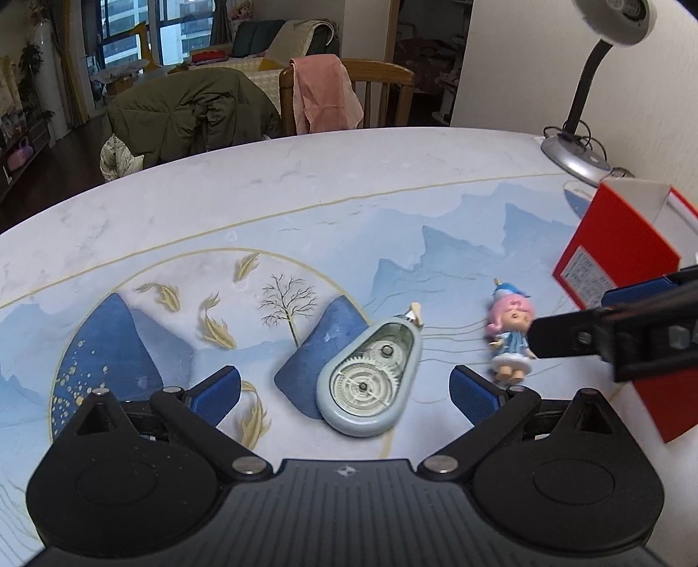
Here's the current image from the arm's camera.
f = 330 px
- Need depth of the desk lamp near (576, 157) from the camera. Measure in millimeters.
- 449 millimeters
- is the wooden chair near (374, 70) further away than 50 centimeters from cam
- yep
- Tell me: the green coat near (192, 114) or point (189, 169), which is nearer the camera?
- point (189, 169)
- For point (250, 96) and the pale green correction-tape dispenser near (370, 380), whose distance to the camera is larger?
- point (250, 96)
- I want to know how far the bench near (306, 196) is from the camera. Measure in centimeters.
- 32.1 centimeters
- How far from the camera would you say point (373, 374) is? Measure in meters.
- 0.182 meters
